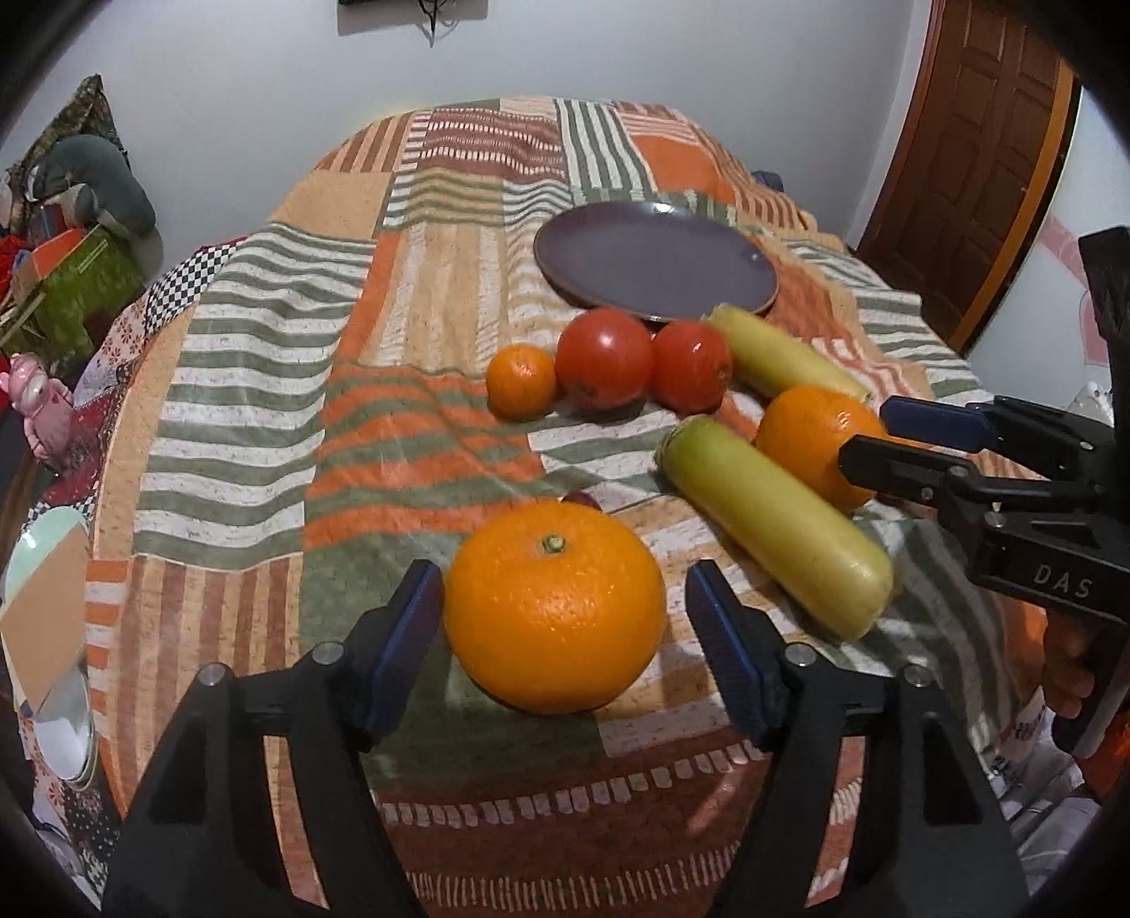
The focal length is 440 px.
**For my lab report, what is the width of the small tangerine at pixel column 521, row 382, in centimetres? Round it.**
It's about 4 cm across.

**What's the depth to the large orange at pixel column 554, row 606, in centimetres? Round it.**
The camera is 10 cm from the large orange at pixel column 554, row 606.

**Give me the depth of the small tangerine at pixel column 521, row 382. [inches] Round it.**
The small tangerine at pixel column 521, row 382 sits about 8 in away.

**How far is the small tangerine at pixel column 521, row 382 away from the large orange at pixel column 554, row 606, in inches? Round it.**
Just about 5 in.

